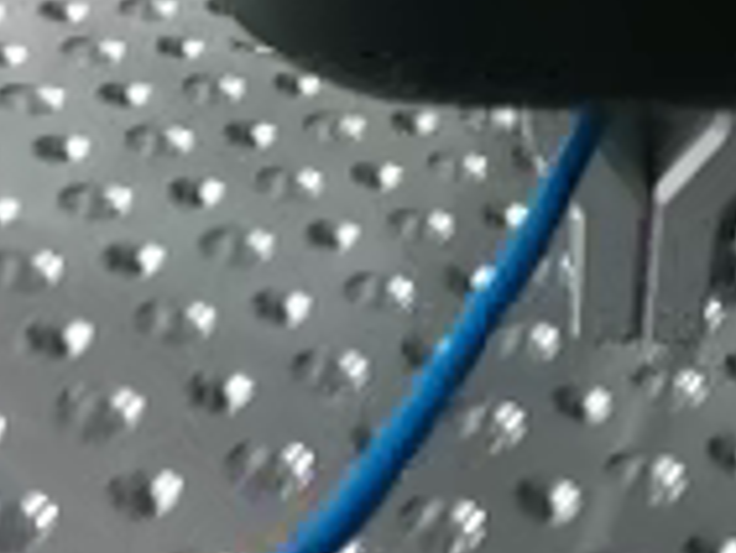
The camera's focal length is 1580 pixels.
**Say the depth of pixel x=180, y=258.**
about 8 inches

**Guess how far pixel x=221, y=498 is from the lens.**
about 7 inches

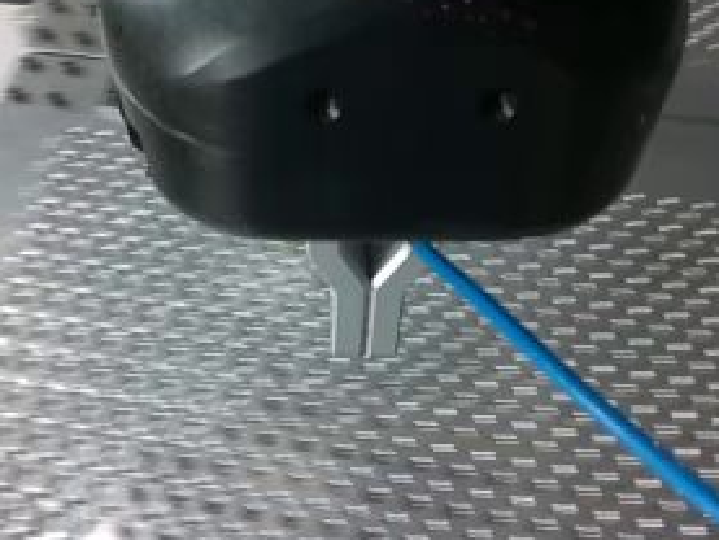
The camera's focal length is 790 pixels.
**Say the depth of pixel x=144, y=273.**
about 18 inches

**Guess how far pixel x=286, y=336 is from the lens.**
about 17 inches

